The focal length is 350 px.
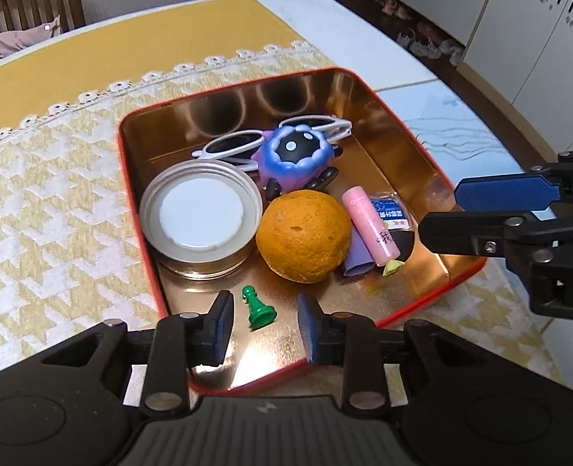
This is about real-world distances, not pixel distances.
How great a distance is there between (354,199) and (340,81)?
0.351 feet

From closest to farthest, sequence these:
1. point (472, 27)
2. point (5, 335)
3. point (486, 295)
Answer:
point (5, 335) → point (486, 295) → point (472, 27)

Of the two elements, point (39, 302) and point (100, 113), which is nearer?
point (39, 302)

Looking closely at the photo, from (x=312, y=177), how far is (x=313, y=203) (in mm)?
36

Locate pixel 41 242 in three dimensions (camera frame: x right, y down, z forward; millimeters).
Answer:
(-184, 9, 215)

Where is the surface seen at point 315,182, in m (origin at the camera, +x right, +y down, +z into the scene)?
(0.018, -0.032, 0.216)

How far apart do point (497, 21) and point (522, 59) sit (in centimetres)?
24.3

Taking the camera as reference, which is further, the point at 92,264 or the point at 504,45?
the point at 504,45

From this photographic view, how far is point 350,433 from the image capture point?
2.10 inches

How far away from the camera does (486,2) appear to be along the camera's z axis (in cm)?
133.7

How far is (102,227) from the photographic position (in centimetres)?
22.9

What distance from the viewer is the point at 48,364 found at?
65mm

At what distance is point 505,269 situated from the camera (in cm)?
24.8

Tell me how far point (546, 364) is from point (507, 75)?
6.129ft

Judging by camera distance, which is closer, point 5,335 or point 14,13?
point 5,335

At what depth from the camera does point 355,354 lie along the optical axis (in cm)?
8.2

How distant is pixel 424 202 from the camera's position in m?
0.234

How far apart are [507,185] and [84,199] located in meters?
0.281

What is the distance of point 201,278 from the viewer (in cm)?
21.2

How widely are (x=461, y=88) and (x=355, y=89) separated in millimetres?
1834

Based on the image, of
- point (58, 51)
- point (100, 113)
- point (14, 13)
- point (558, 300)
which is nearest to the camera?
point (558, 300)

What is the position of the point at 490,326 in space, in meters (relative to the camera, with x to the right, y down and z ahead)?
(0.154, 0.071, 0.222)

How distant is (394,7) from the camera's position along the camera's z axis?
1.977 meters
